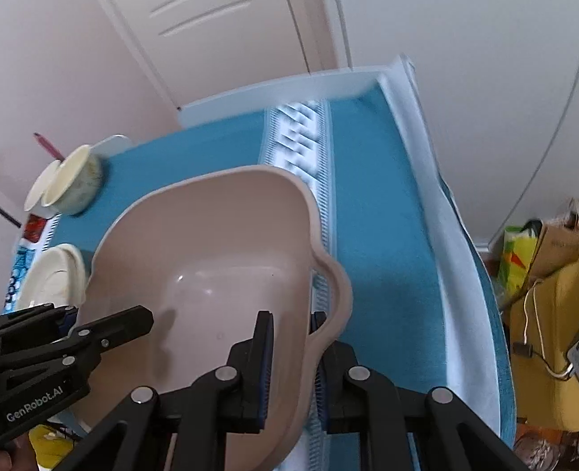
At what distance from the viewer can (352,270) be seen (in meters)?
0.192

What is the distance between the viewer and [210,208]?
0.167 meters

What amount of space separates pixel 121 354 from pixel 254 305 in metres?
0.094

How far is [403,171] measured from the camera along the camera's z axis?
21.6 centimetres

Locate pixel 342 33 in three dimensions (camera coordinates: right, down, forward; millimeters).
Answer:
(83, -320, 343)

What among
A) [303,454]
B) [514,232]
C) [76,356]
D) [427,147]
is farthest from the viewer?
[514,232]

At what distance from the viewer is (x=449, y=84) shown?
380mm

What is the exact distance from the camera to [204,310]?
0.557 ft

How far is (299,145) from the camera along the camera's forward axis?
0.874 ft

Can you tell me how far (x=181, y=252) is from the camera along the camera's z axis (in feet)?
0.601

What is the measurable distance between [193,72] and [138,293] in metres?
1.373

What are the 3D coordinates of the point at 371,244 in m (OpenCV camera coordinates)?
(0.060, 0.006, 0.197)

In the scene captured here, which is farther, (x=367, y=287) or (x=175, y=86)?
(x=175, y=86)

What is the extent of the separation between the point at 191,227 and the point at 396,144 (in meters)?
0.188

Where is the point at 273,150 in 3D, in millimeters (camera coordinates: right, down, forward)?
(-17, -87, 273)

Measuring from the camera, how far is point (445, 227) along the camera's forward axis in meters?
0.151

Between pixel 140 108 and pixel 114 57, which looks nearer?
pixel 114 57

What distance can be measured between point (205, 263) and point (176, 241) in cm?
2.6

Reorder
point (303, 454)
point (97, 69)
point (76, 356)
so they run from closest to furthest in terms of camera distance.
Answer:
point (76, 356)
point (303, 454)
point (97, 69)

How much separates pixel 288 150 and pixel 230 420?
0.247 meters

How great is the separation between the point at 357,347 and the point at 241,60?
132.0 cm

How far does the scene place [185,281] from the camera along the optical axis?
184 mm
